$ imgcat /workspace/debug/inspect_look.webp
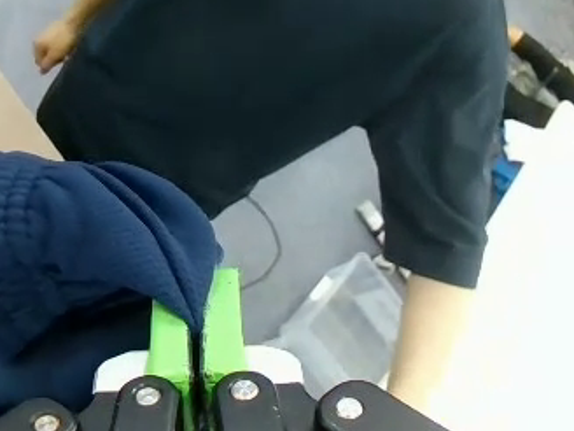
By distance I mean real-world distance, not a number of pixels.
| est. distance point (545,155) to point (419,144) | 1.0 m |
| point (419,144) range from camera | 0.6 m |
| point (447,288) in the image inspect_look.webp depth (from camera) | 0.6 m |
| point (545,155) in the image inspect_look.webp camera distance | 1.5 m |
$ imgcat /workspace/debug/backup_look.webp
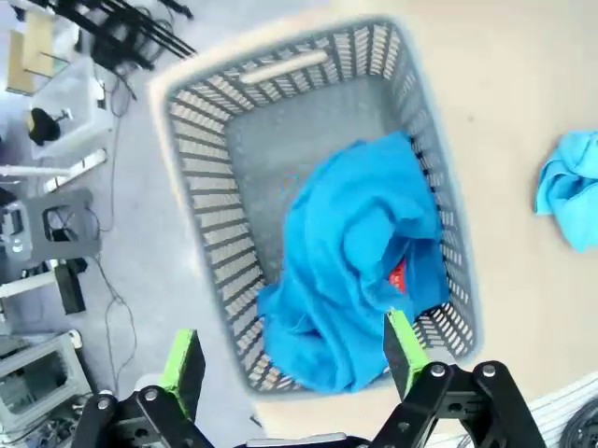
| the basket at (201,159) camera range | 0.3 m |
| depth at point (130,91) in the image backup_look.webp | 1.4 m |
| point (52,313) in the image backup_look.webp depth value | 1.7 m |
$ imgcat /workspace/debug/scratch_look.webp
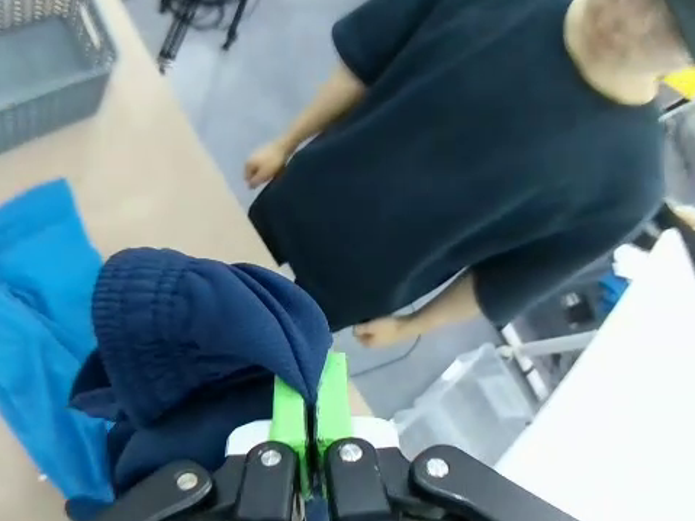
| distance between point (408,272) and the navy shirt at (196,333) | 0.7 m |
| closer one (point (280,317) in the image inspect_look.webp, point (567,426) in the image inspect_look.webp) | Point (567,426) in the image inspect_look.webp |
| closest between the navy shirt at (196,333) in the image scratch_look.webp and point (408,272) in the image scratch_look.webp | The navy shirt at (196,333) in the image scratch_look.webp |
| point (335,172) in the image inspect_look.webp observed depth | 2.3 m |
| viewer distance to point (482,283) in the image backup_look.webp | 0.4 m |
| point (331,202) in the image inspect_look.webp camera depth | 2.2 m |
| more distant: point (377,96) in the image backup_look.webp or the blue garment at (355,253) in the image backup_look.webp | Point (377,96) in the image backup_look.webp |
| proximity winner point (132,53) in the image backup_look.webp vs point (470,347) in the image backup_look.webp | Point (470,347) in the image backup_look.webp |
